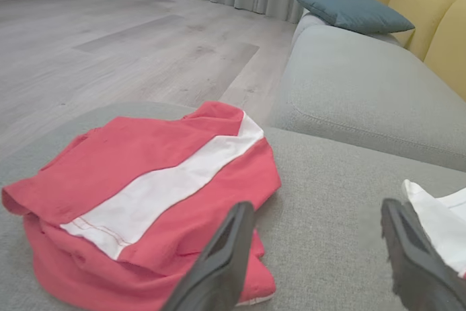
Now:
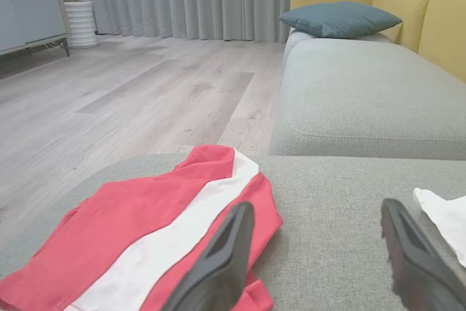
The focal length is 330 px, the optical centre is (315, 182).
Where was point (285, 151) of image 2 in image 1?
[284, 126]
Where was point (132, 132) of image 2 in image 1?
[127, 80]
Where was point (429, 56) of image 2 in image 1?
[433, 67]
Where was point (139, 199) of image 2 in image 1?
[149, 138]
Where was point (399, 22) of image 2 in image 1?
[411, 28]
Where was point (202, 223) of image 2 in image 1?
[207, 171]
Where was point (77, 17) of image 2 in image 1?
out of view
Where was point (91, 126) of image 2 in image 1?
[86, 65]
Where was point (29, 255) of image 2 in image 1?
[30, 170]
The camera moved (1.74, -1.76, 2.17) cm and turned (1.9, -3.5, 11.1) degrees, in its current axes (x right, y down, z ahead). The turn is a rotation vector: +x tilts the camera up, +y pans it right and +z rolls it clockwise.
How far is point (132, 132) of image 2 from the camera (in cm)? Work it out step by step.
Match in image 1: (127, 80)
Lens distortion: small
Corrected for the turn = (127, 80) rotated by (-1.9, 3.5, -11.1) degrees = (140, 129)
Parallax in x = 140 − 132 = 8 px, too small to triangulate
Depth by eye ≈ 135.1 cm
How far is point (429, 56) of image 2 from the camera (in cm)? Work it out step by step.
Match in image 1: (433, 67)
Lens distortion: small
Corrected for the turn = (433, 67) rotated by (-1.9, 3.5, -11.1) degrees = (431, 54)
Parallax in x = 431 − 429 = 2 px, too small to triangulate
Depth by eye ≈ 140.5 cm
